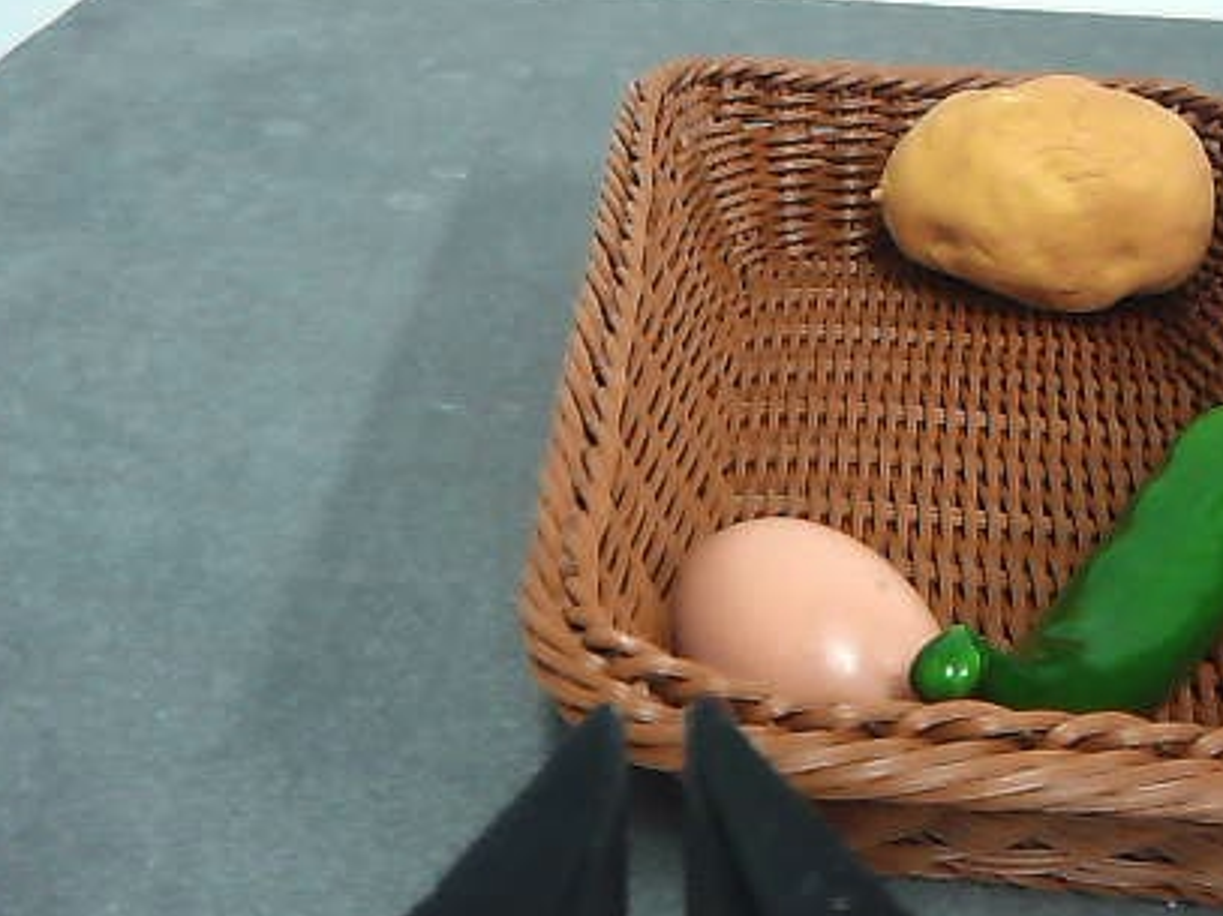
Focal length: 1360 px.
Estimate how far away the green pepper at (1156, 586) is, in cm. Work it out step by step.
True span ≈ 3.0 cm
Opposite edges: (1112, 533), (1210, 650)
Span in pixels = √((1210 − 1112)² + (650 − 533)²) = 153 px
Distance = focal length × true span ÷ span in pixels = 1360 × 3.0 ÷ 153 = 26.7 cm
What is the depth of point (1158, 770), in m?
0.20
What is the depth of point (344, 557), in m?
0.32
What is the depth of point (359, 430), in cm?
36.6
